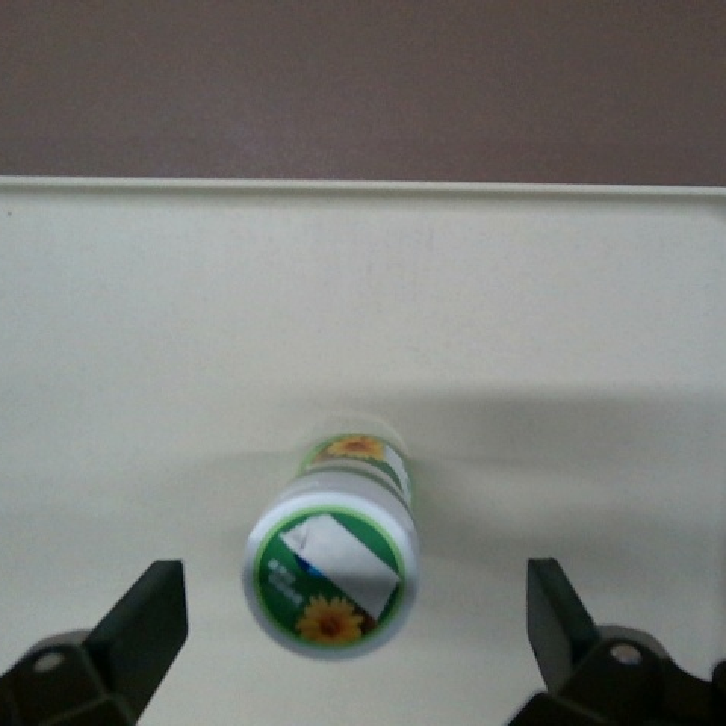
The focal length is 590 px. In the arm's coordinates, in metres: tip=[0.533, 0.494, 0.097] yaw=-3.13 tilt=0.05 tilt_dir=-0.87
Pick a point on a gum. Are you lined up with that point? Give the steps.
Gum: at (331, 561)
Where the gripper would land: (364, 540)
Error right in the picture ≈ -0.010 m
Error up in the picture ≈ -0.007 m
Picture right, in the arm's axes = (cos(yaw), sin(yaw)) = (cos(-3.13), sin(-3.13)) = (-1.000, -0.012)
Picture up, in the arm's axes = (-sin(yaw), cos(yaw)) = (0.012, -1.000)
Move = error right × picture right + error up × picture up = -0.010 × (-1.000, -0.012) + (-0.007) × (0.012, -1.000) = (0.010, 0.007) m
New position = tip + move = (0.533, 0.494) + (0.010, 0.007) = (0.543, 0.501) m
Length of the move = √(0.010² + 0.007²) = 0.012 m
Lined up (within 0.02 m)? 0.012 < 0.02, so yes
